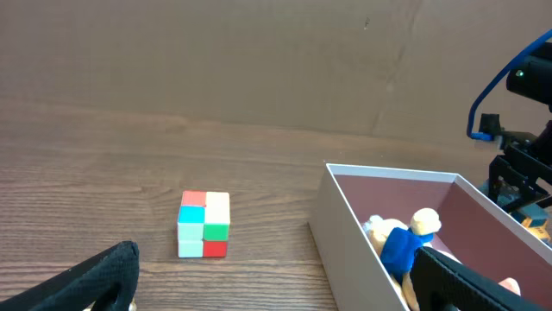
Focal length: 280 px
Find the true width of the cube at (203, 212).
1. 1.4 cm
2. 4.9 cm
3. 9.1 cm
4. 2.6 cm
2
